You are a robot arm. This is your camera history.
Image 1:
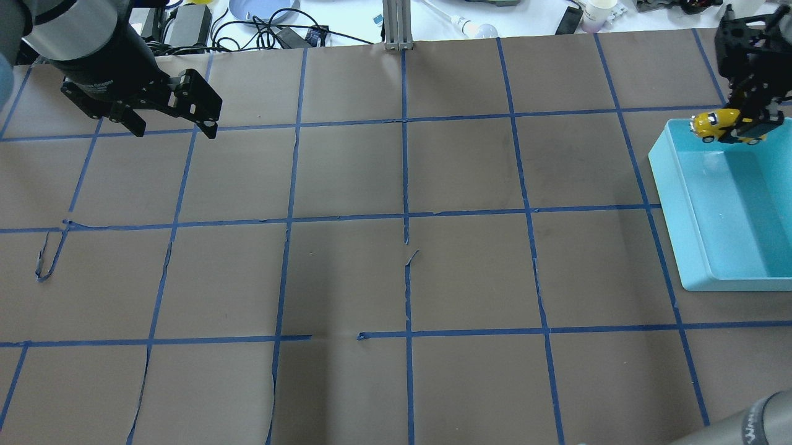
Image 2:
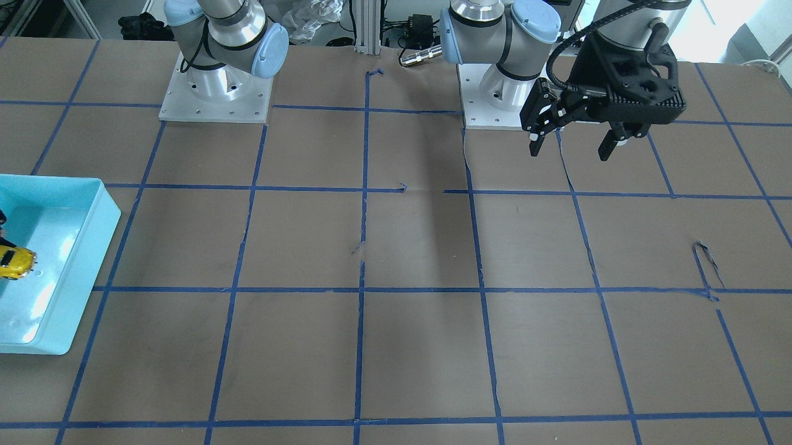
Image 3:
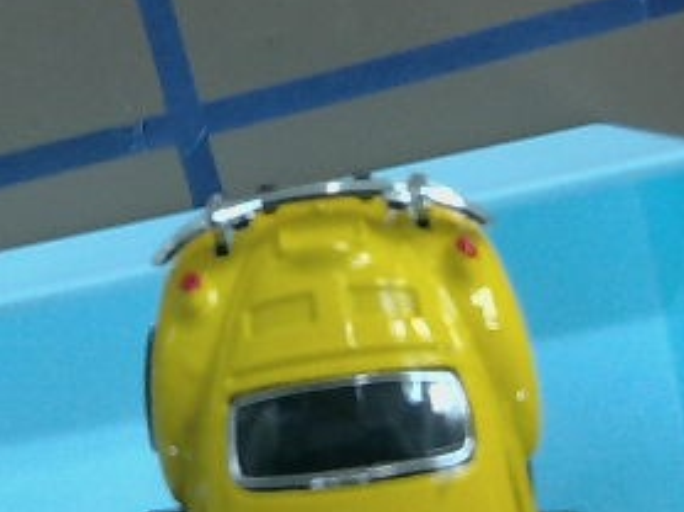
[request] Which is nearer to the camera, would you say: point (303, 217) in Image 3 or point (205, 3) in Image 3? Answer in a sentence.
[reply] Pretty sure it's point (303, 217) in Image 3.
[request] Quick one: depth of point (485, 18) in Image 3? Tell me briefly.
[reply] Estimated at 331 mm.
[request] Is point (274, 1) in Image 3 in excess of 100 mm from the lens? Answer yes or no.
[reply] yes
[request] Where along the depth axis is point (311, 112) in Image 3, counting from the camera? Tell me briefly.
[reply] 338 mm.
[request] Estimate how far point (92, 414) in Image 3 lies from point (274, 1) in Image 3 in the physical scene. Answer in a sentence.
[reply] I get 140 mm.
